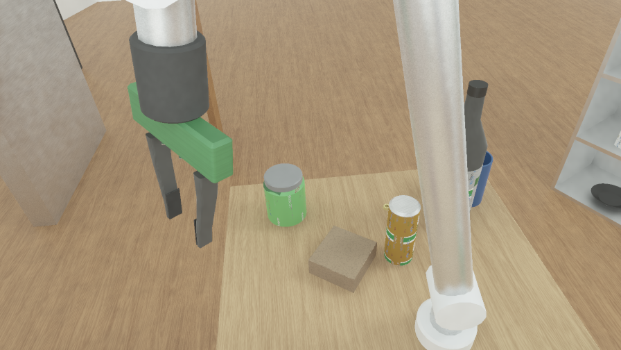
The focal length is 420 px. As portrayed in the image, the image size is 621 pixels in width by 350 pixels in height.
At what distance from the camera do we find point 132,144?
7.918ft

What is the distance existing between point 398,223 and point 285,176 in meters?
0.240

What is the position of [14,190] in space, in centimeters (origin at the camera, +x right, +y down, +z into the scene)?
(-125.1, 6.6, 178.4)

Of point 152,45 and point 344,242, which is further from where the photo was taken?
point 344,242

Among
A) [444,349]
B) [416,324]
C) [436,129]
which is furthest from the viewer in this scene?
[416,324]

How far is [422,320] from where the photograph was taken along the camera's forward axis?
2.140 feet

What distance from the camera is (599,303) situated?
1.500 meters

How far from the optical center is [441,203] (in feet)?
1.532

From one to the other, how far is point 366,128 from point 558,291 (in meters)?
1.788

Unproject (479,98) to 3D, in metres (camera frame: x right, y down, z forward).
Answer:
(0.275, -0.123, 0.683)

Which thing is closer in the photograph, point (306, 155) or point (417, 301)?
point (417, 301)

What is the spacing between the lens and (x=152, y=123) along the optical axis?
463 millimetres

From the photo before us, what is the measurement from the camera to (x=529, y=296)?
28.22 inches

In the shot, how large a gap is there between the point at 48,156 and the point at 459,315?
1942 millimetres

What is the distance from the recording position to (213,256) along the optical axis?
174.2 centimetres

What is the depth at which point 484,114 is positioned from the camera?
8.210ft

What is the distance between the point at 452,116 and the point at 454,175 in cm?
7.2
